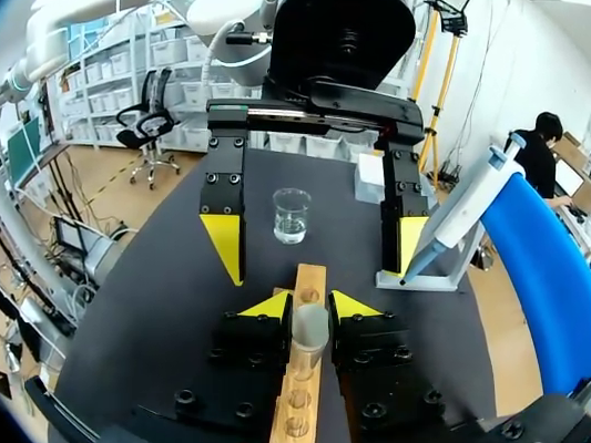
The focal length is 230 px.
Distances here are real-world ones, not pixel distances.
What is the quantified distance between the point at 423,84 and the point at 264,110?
7.487 ft

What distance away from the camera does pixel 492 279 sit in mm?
1251

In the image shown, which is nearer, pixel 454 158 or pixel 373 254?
pixel 373 254

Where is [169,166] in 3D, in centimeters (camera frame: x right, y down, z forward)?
(-123.5, -51.1, 199.2)

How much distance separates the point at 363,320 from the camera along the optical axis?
0.287 ft

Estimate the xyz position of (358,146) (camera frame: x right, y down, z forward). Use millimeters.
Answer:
(551, -656, 1928)

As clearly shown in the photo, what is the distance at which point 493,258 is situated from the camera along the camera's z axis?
1394 mm

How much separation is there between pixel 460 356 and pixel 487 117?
2.623 metres

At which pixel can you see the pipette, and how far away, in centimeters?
[459, 206], 19.7 centimeters

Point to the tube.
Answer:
[309,332]

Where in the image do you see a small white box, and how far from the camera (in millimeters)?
[370, 176], 510 millimeters

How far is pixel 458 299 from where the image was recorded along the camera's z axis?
339 mm

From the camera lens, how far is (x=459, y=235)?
0.682 ft

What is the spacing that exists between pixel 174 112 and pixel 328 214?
2.296m

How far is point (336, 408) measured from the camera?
222 mm

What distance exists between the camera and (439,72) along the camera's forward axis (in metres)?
1.535

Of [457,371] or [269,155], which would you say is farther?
[269,155]

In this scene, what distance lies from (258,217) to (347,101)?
14.86 inches

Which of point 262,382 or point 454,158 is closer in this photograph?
point 262,382

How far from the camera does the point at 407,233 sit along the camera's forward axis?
0.402 ft
